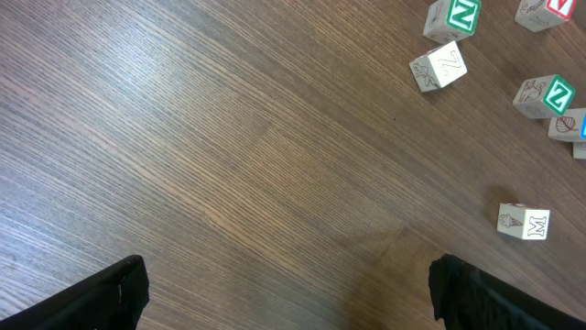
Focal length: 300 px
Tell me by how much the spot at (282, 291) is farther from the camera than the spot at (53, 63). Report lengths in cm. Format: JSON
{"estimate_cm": 5.2}

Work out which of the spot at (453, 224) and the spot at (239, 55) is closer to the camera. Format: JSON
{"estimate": "spot at (239, 55)"}

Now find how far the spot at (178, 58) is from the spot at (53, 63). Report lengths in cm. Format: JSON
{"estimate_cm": 8.8}

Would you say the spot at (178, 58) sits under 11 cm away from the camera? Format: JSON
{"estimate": false}

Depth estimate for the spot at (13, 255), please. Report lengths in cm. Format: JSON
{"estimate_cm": 22.3}

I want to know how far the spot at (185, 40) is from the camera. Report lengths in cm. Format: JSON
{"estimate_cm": 23.5}

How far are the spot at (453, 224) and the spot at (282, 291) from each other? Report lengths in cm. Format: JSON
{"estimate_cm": 18.5}

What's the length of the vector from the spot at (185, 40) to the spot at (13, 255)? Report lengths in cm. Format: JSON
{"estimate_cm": 21.0}

